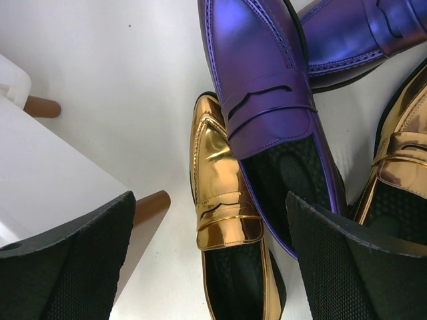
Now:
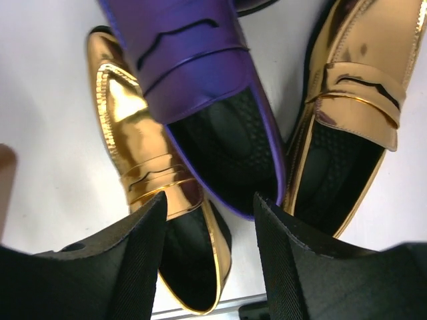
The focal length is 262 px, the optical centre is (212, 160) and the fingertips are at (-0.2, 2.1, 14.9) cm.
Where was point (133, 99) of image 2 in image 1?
[220, 144]
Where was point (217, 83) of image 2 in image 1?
[284, 129]
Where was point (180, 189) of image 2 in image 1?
[243, 223]
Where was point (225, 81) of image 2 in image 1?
[291, 128]
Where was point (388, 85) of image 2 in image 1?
out of view
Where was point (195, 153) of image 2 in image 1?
[261, 192]
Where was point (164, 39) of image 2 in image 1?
[251, 97]
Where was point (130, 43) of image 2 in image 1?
[226, 100]
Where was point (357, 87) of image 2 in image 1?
[424, 154]
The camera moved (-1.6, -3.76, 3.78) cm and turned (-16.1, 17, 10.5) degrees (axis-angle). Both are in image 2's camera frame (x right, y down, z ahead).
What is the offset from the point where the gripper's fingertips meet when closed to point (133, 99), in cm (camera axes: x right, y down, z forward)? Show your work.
Match in image 1: (220, 144)
Lens distortion: small
Corrected for the turn = (220, 144) rotated by (16.1, -17, -10.5) degrees = (128, 71)
Disparity in y = 71 − 99 = -28 px
Pixels from centre = 71 − 160 = -89 px
Depth = (focal length × move down − pixels from centre × move ahead) ÷ disparity = (262 × (-3.76) − (-89) × 3.78) ÷ (-28) = (-985.12 − (-336.42)) ÷ (-28) = -648.7 ÷ (-28) = 23.2 cm
Right of the camera = (x − centre x) × depth ÷ focal length = (133 − 212) × 23.2 ÷ 262 = -7.0 cm
Down from the camera = (y − centre y) × depth ÷ focal length = (99 − 160) × 23.2 ÷ 262 = -5.4 cm
From the fingertips = (right, down, depth) − fingertips = (-7.0, -5.4, 23.2) − (-0.2, 2.1, 14.9) = (-6.8, -7.5, 8.3) cm
Between the fingers? no
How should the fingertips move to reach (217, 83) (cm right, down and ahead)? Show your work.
Match in image 1: (284, 129)
Lens distortion: small
Corrected for the turn = (284, 129) rotated by (16.1, -17, -10.5) degrees = (193, 46)
Disparity in y = 46 − 83 = -37 px
Pixels from centre = 46 − 160 = -114 px
Depth = (focal length × move down − pixels from centre × move ahead) ÷ disparity = (262 × (-3.76) − (-114) × 3.78) ÷ (-37) = (-985.12 − (-430.92)) ÷ (-37) = -554.2 ÷ (-37) = 15.0 cm
Right of the camera = (x − centre x) × depth ÷ focal length = (217 − 212) × 15.0 ÷ 262 = 0.3 cm
Down from the camera = (y − centre y) × depth ÷ focal length = (83 − 160) × 15.0 ÷ 262 = -4.4 cm
From the fingertips = (right, down, depth) − fingertips = (0.3, -4.4, 15.0) − (-0.2, 2.1, 14.9) = (0.5, -6.5, 0.1) cm
Between the fingers? no
